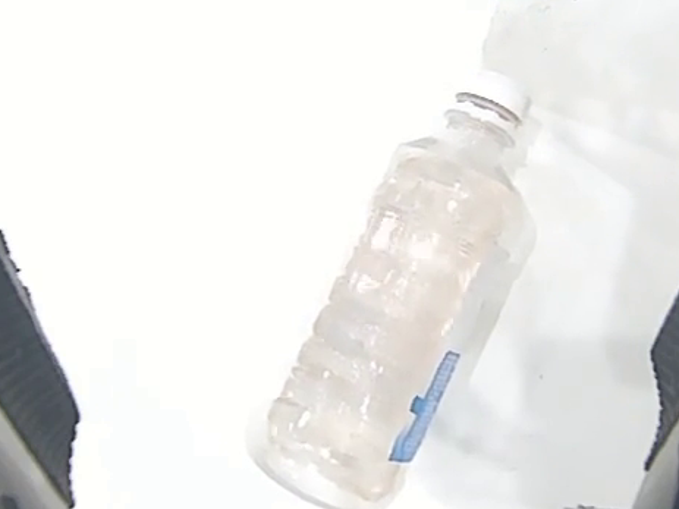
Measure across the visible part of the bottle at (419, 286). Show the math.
Real size ≈ 17.8 cm
Endpoints: (314, 500), (518, 87)
Size in the image = √((518 − 314)² + (500 − 87)²) = 461 px
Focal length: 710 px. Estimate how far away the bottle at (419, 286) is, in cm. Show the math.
Depth = focal length × real size / size in the image = 710 × 17.8 / 461 = 27.4 cm
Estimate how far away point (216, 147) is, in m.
0.348
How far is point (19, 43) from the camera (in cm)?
37.7
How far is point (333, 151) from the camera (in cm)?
33.7
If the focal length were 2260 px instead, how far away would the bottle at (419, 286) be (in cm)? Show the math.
Depth = focal length × real size / size in the image = 2260 × 17.8 / 461 = 87.3 cm
